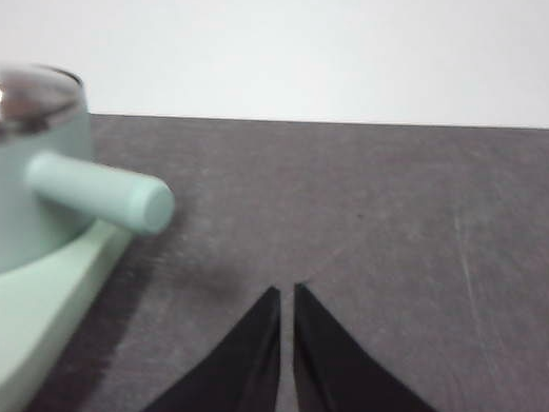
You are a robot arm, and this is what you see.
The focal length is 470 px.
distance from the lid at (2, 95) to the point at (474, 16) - 58.0 centimeters
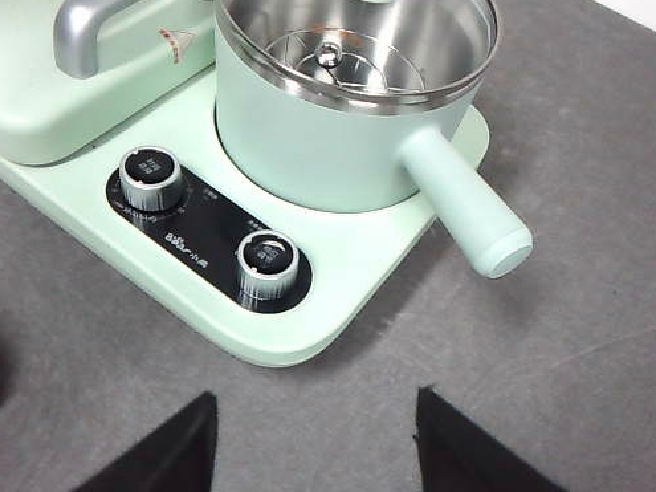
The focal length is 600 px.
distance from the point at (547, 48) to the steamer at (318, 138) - 38.1 centimeters
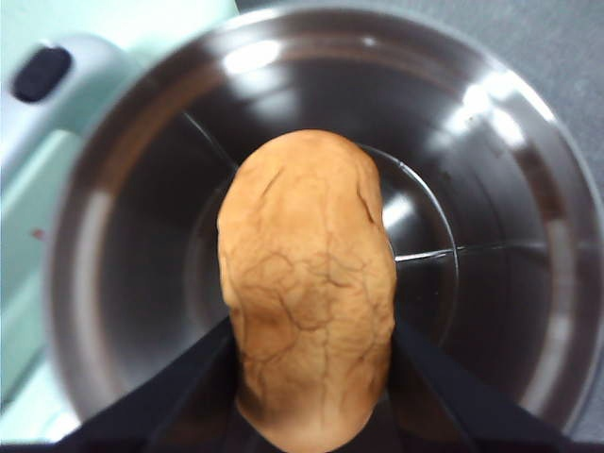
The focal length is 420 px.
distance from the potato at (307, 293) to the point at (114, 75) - 11.8 centimeters
